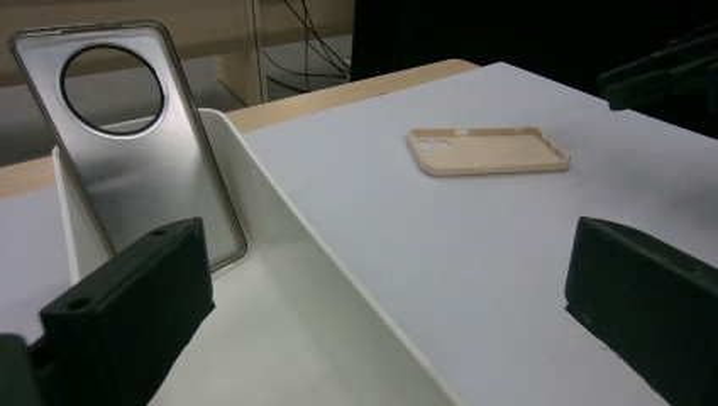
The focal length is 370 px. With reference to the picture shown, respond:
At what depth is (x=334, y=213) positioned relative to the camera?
0.321 meters

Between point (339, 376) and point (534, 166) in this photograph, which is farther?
point (534, 166)

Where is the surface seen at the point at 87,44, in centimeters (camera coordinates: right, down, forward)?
(-15.6, -9.1, 20.9)

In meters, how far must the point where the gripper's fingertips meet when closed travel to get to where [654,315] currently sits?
0.066

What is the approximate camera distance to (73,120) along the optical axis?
0.207m

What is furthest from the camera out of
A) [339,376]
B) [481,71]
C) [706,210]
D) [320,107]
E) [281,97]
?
[281,97]

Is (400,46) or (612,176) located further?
(400,46)

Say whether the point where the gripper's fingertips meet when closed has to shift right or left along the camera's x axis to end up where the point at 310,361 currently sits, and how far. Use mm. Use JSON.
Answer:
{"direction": "left", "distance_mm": 38}

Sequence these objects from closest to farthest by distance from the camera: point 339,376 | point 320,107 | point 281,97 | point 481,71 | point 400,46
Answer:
point 339,376
point 320,107
point 481,71
point 400,46
point 281,97

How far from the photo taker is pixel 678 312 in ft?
0.216

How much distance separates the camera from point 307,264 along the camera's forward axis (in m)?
0.188

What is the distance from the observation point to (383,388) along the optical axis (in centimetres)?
16.1

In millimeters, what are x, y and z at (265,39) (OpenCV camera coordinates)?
(-415, -724, 1618)

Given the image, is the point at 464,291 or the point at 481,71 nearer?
the point at 464,291

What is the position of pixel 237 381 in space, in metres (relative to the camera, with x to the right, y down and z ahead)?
(-0.068, 0.101, 0.206)

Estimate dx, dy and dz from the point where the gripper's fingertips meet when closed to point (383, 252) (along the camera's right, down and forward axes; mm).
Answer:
(10, 32, 176)

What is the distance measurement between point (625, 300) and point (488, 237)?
0.794ft

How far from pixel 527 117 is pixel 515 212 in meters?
0.210

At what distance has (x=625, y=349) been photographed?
0.077 metres

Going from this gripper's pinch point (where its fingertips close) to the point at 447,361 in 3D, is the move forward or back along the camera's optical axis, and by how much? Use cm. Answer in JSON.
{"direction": "forward", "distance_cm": 11.1}

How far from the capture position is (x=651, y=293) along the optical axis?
71 mm

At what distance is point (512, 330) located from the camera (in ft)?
0.800

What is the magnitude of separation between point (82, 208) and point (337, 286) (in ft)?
0.523

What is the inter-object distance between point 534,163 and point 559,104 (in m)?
0.202

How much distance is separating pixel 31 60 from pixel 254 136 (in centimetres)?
22.5

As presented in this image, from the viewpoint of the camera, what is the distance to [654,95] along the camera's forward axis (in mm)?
305

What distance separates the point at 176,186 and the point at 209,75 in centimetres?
218.9
